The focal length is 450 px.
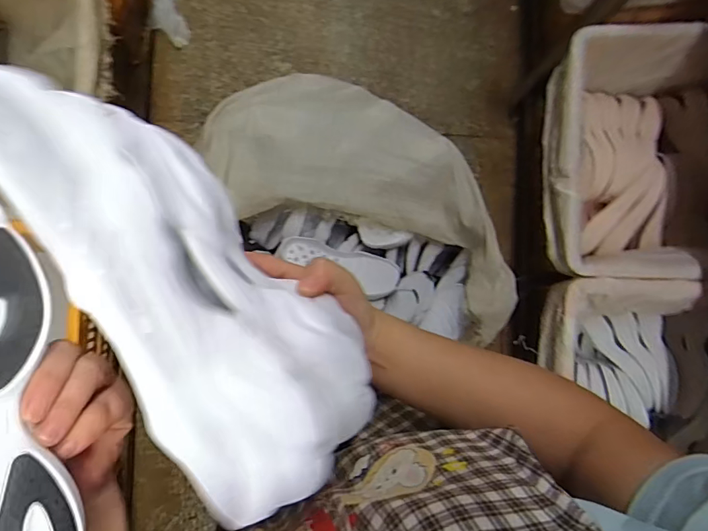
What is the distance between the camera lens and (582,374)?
1.006 m

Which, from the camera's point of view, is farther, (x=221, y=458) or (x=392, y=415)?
(x=392, y=415)

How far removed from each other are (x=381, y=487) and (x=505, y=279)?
2.042 ft

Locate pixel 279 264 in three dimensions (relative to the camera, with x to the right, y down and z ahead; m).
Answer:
(-0.059, -0.001, 0.359)

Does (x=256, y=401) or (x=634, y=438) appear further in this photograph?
(x=634, y=438)

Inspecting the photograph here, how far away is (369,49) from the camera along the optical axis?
1.290 meters

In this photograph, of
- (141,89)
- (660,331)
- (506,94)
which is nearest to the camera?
(660,331)

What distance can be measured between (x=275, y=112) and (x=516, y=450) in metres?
0.901

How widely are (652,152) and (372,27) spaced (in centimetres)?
80.3

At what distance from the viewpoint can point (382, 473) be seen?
0.306 m

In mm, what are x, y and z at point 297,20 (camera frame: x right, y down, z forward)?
(-162, -705, 1305)

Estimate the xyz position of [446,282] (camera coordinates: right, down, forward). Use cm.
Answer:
(21.7, 4.0, 106.6)

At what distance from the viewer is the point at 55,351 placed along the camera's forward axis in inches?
10.04

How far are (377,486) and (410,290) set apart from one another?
0.705m

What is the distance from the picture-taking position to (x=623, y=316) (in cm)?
98.0

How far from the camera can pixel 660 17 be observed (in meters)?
0.923

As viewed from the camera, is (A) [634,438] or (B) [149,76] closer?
(A) [634,438]

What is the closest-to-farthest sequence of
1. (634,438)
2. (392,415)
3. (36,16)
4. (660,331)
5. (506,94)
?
(634,438) → (392,415) → (36,16) → (660,331) → (506,94)

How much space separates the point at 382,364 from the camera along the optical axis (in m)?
0.366

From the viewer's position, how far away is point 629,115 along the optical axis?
99.4cm

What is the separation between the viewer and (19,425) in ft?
0.767

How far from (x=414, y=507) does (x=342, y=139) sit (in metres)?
0.838

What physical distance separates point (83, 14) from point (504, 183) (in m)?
1.059
